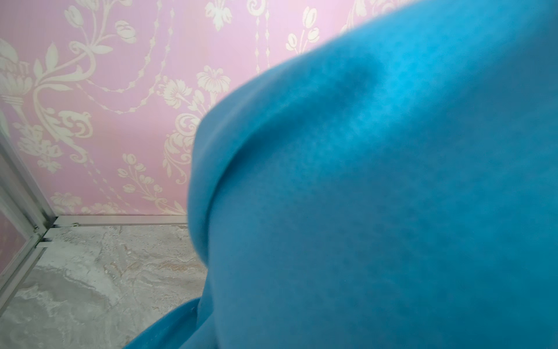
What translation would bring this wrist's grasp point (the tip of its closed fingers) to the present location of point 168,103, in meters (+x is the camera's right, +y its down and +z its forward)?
(-0.183, -0.158, 0.236)

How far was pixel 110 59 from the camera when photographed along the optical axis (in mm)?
280

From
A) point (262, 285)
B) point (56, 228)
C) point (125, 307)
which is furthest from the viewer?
point (56, 228)

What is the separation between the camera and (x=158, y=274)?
36.8 centimetres

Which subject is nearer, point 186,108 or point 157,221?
point 186,108

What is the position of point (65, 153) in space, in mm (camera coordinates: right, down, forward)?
(-375, -30, 346)

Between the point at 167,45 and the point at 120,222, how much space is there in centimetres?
36.2

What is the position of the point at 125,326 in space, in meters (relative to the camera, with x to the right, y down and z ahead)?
(-0.237, 0.227, 0.305)

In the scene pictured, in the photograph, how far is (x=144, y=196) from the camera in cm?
43.6

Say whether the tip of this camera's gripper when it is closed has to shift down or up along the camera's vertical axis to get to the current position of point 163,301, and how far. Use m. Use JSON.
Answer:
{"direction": "down", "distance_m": 0.161}

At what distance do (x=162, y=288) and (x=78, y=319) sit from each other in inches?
4.41

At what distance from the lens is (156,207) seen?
461 millimetres

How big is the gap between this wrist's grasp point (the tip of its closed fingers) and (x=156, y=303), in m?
0.36

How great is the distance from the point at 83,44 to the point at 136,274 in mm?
352

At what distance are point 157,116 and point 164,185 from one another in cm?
15.3

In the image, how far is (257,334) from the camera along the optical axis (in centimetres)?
6.1

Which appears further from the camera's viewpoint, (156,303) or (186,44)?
(156,303)

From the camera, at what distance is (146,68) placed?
0.966 feet

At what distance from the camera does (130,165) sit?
0.39m

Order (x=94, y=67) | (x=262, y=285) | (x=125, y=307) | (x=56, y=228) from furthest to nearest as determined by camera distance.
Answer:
(x=56, y=228), (x=125, y=307), (x=94, y=67), (x=262, y=285)

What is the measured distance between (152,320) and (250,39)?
0.44m

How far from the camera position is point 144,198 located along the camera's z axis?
439 millimetres

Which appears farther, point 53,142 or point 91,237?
point 91,237

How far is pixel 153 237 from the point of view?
0.42 m

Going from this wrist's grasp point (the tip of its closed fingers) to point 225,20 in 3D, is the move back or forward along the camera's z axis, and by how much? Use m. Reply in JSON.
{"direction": "forward", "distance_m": 0.184}

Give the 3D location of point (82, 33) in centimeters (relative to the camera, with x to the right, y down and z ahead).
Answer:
(-25.6, -17.0, 25.8)

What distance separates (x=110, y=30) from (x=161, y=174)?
238 mm
